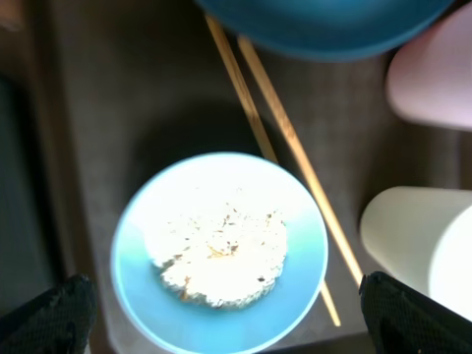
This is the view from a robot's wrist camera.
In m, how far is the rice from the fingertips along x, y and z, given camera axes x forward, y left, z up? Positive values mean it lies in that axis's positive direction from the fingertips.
(0.126, 0.003, -0.021)
